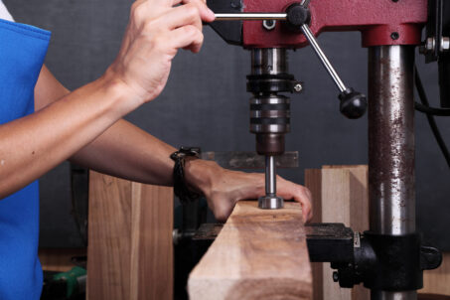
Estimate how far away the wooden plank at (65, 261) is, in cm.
244.5
